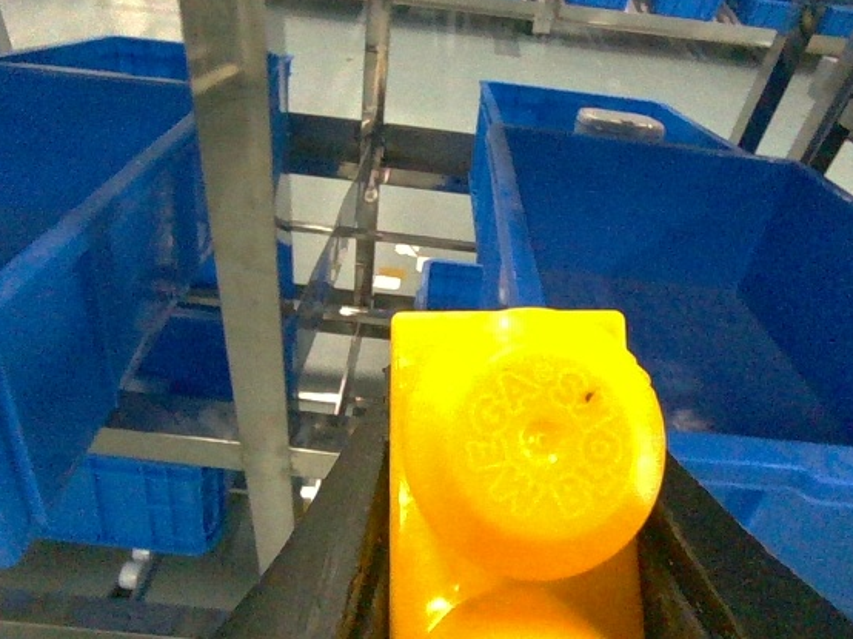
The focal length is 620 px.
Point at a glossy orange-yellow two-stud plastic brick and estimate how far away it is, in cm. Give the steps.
Location: (530, 427)
Opposite edges: (391, 474), (661, 474)
Span in pixels = 661 − 391 = 270 px
True span ≈ 3.0 cm
Distance from the camera = focal length × true span / span in pixels = 620 × 3.0 / 270 = 6.9 cm
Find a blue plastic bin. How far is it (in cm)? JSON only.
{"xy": [758, 285], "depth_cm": 72.4}
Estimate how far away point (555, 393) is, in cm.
6.7
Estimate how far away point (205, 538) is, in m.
0.81
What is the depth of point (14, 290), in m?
0.32
